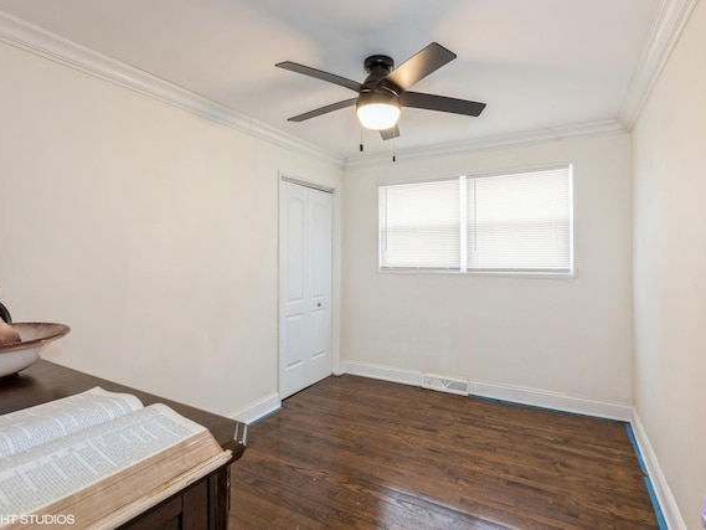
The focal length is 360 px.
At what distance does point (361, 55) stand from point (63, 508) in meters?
2.15

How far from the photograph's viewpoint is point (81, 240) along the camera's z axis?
2.05 m

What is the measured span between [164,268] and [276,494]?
156cm

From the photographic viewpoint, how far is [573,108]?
8.66 ft

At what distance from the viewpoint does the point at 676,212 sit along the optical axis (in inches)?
65.3

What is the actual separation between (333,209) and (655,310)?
119 inches

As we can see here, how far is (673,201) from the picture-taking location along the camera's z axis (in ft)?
5.62

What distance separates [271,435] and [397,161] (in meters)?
2.85

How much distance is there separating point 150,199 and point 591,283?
3.41 metres

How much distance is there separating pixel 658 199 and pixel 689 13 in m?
0.93

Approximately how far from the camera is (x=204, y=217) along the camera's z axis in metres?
2.69

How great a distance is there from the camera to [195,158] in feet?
8.63

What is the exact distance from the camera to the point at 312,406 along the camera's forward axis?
3.32 m

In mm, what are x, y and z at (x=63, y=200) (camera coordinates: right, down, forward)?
(-1522, -341, 1991)

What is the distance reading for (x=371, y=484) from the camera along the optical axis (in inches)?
85.0

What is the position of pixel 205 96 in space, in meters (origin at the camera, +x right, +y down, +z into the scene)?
(-1.02, -1.18, 2.58)

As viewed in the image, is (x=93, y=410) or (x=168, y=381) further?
(x=168, y=381)

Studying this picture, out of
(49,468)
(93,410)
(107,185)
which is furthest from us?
(107,185)

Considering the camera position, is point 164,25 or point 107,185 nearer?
point 164,25

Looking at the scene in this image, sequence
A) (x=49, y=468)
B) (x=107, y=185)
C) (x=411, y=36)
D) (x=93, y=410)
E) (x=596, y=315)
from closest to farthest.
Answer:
(x=49, y=468) < (x=93, y=410) < (x=411, y=36) < (x=107, y=185) < (x=596, y=315)

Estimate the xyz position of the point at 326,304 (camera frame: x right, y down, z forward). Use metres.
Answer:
(-0.28, 0.44, 4.07)

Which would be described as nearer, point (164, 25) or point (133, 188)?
point (164, 25)

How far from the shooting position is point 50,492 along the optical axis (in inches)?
20.7
